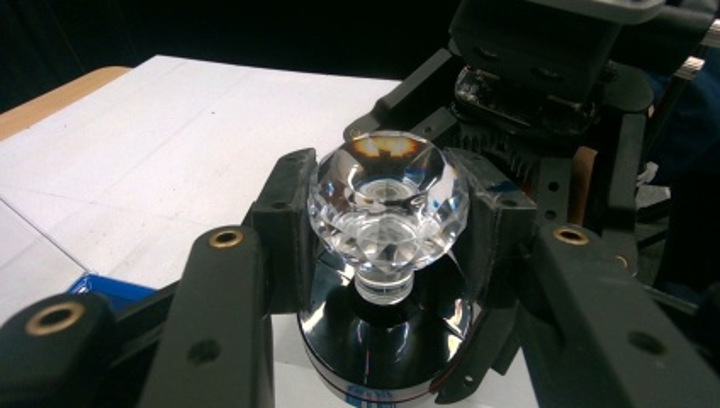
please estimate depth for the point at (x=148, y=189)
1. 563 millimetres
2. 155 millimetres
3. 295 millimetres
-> 3
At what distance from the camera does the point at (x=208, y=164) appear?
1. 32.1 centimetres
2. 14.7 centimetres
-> 1
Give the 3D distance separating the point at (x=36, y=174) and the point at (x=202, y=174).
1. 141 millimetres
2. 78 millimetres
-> 1
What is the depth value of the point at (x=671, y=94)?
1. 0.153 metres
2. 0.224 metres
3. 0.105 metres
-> 1
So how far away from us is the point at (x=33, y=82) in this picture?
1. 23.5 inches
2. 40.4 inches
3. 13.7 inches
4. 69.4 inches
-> 4
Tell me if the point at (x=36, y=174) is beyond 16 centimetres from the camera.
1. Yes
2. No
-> 1
